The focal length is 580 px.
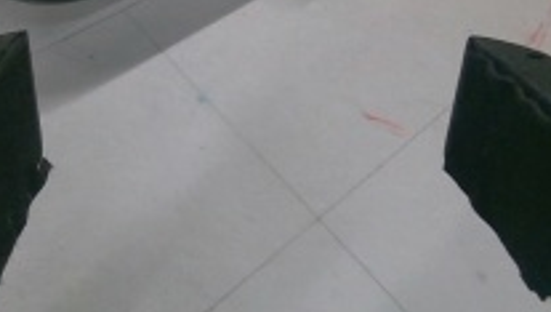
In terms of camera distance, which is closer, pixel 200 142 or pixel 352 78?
pixel 200 142

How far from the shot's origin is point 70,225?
0.147 meters

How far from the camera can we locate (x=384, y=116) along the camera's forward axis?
0.190 metres

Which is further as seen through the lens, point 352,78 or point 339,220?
point 352,78

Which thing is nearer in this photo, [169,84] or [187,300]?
[187,300]

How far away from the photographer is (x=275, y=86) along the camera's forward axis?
18.6 cm

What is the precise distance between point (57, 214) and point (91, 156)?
0.020 metres

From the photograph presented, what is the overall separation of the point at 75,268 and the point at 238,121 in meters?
0.064

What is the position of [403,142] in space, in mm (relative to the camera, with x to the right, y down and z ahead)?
(39, -4, 187)

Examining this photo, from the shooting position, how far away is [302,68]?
19.2cm

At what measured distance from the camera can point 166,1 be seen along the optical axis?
19.3 centimetres

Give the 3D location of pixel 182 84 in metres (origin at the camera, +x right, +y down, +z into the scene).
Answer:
(-0.029, -0.022, 0.177)

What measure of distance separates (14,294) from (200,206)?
0.172ft

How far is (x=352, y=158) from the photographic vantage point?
17.9cm

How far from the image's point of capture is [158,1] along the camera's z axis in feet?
0.629

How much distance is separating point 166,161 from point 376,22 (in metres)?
0.097

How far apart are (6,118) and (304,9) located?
138 mm

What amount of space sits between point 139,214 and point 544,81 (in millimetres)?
102

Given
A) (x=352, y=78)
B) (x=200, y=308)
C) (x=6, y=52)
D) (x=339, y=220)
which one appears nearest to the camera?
(x=6, y=52)

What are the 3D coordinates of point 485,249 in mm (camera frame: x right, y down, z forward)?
(60, 26, 175)

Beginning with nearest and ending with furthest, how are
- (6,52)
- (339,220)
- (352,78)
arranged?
(6,52)
(339,220)
(352,78)

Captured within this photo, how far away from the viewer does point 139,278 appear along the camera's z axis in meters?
0.145

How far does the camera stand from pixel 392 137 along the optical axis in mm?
187
